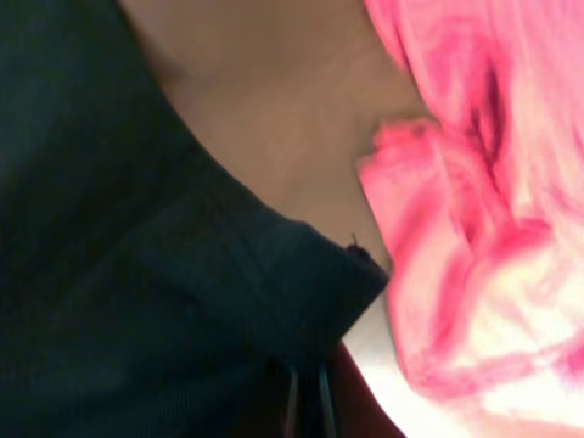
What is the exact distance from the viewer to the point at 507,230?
321 mm

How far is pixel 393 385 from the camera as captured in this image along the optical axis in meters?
0.331

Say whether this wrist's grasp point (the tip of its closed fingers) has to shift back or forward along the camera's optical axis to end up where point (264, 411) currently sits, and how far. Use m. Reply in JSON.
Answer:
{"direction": "back", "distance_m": 0.035}

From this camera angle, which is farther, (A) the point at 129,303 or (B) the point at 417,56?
(B) the point at 417,56

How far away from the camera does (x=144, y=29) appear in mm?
319

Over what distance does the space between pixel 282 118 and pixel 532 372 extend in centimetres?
30.2

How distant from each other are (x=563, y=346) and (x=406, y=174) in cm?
20.6

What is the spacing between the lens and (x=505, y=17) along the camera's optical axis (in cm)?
31.2

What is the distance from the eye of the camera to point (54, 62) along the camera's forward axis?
31.1 centimetres

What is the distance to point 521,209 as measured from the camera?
1.054 ft

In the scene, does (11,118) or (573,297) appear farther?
(573,297)

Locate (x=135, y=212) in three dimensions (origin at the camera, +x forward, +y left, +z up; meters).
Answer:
(0.312, 0.121, 0.005)

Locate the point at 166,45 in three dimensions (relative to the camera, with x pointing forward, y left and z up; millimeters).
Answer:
(320, 101, 140)

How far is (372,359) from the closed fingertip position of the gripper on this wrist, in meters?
0.258

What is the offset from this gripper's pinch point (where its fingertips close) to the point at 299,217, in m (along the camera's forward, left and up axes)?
(0.231, -0.003, 0.036)

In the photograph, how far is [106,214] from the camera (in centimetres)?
31.0

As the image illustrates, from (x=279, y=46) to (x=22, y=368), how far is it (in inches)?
12.22

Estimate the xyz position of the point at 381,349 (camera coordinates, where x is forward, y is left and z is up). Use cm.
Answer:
(33.0, -7.6, -11.0)

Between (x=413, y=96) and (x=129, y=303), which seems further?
(x=413, y=96)

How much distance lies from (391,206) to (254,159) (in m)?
0.117

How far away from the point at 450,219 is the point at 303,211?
0.394 feet

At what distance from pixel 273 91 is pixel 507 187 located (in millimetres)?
210

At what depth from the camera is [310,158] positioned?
12.81 inches

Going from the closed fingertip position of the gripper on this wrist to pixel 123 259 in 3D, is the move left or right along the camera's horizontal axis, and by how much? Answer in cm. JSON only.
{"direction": "left", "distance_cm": 13.1}

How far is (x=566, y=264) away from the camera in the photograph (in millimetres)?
329
